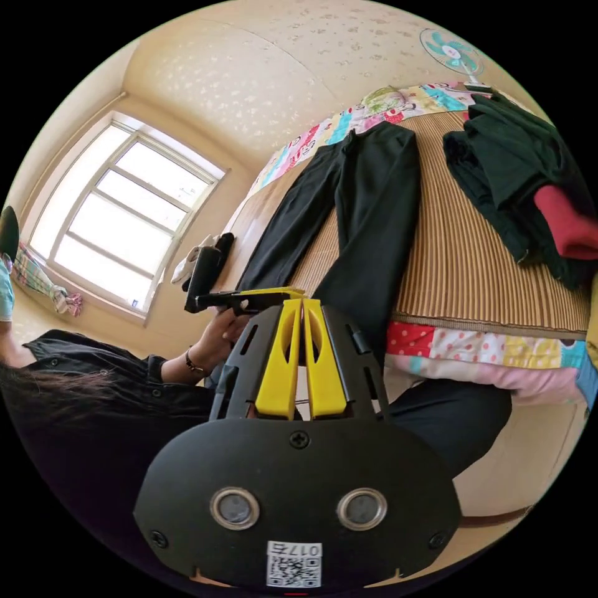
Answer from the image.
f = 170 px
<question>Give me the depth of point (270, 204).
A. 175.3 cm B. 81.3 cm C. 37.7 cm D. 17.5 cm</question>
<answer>B.</answer>
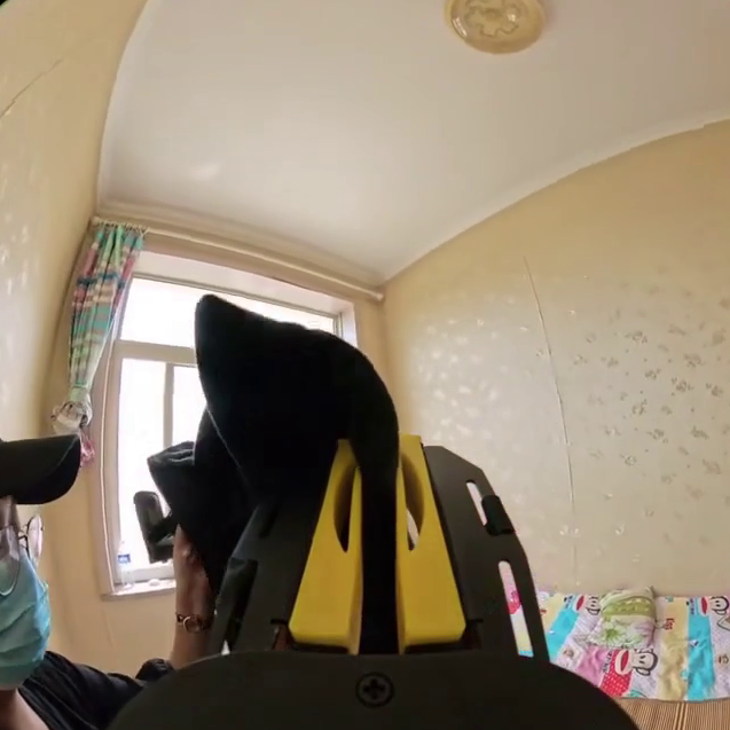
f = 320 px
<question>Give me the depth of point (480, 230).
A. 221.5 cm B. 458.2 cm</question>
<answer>A.</answer>
